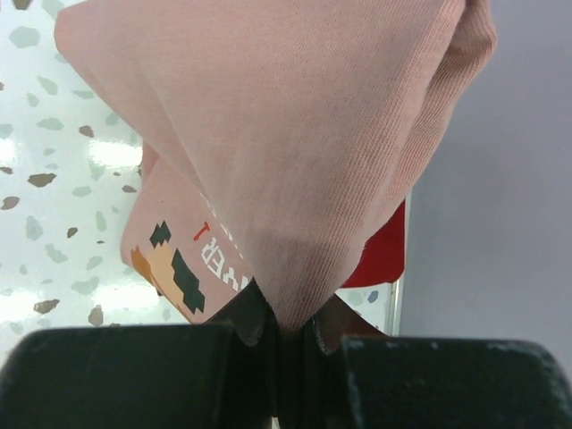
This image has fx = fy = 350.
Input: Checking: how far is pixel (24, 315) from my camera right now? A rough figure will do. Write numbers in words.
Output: Twenty-nine centimetres
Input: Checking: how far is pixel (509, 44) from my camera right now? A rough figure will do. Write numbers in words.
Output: Thirty-one centimetres
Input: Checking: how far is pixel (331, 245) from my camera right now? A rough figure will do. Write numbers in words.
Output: Nine centimetres
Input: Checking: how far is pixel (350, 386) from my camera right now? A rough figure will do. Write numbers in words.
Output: Three centimetres
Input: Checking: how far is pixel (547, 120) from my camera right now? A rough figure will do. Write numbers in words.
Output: Twenty-eight centimetres
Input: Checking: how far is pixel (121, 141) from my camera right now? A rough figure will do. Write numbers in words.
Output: Thirty centimetres
